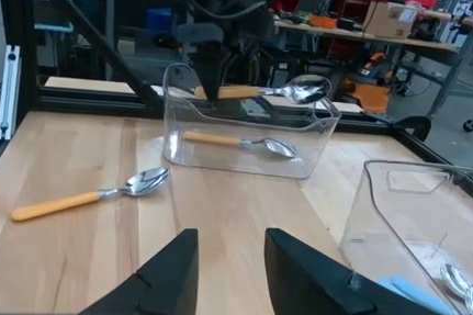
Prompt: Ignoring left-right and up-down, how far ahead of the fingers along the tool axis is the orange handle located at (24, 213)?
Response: Around 24.4cm forward.

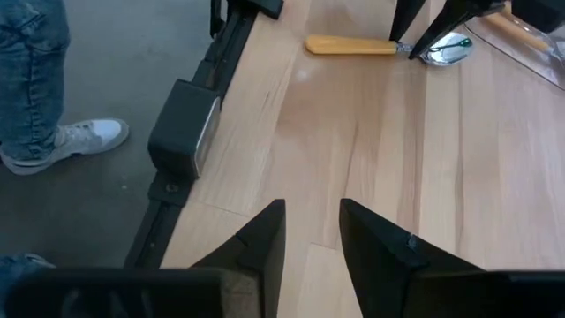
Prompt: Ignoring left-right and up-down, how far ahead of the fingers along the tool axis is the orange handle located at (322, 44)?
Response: Around 18.2cm forward.

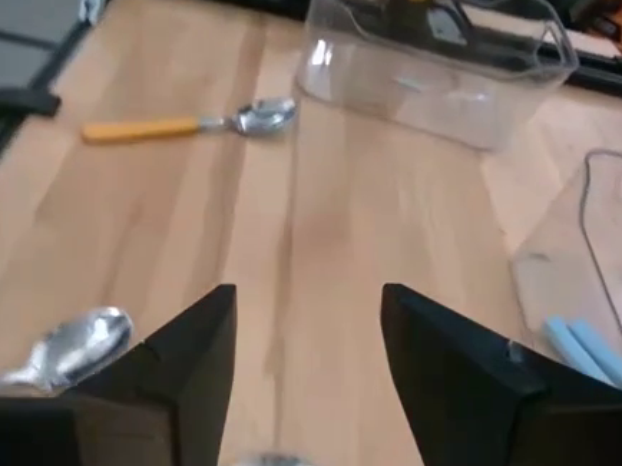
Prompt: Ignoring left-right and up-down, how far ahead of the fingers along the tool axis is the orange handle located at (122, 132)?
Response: Around 28.8cm forward.

